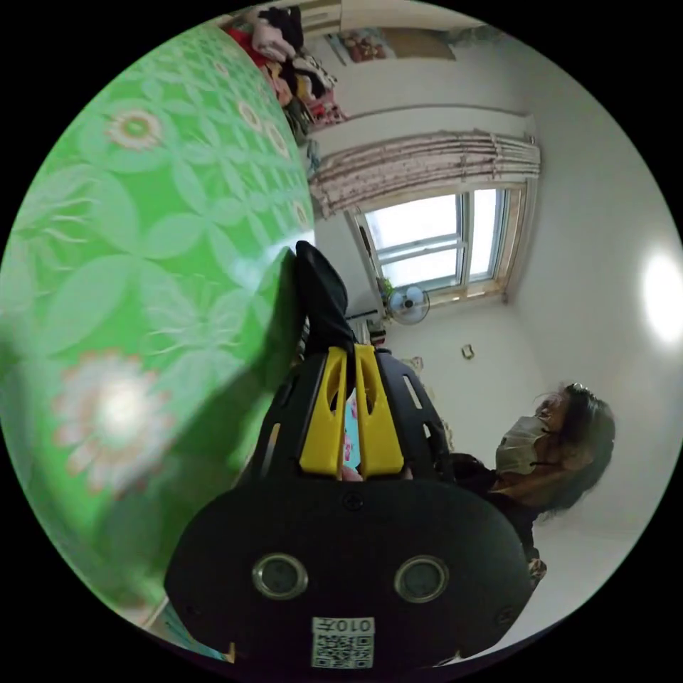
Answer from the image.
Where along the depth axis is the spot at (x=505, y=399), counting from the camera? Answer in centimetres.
Approximately 250.4 centimetres.
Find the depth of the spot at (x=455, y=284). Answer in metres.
Approximately 3.361 metres.
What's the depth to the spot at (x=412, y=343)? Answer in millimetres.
Approximately 3493 millimetres.
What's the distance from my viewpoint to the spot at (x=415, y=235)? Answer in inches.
Approximately 107.6 inches.
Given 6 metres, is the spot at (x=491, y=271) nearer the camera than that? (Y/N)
Y.
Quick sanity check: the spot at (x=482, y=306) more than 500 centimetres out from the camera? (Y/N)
N.
